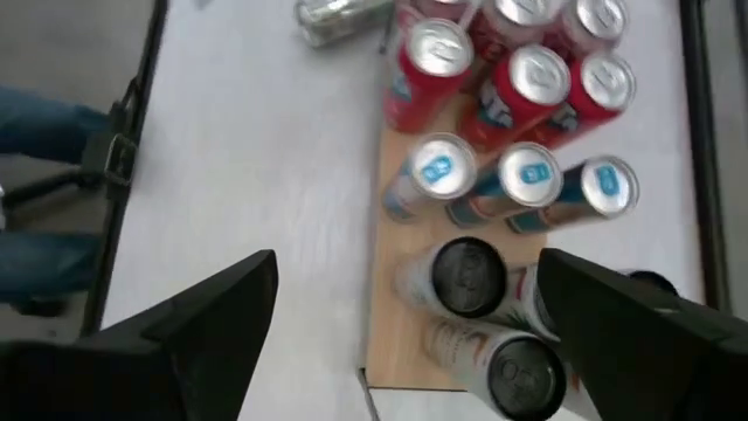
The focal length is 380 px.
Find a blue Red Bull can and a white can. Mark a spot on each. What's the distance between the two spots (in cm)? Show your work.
Blue Red Bull can: at (598, 197), depth ≈ 28.7 cm
White can: at (497, 358), depth ≈ 24.2 cm
Gap in the image plane ≈ 14.1 cm
Depth gap = 28.7 − 24.2 = 4.5 cm
Straight-line distance = √(gap in the image plane² + depth gap²) = √(14.1² + 4.5²) = 14.8 cm
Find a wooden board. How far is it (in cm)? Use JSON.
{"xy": [401, 368], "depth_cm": 37.5}
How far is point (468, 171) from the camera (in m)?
0.284
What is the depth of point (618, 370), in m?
0.080
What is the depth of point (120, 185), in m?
0.398
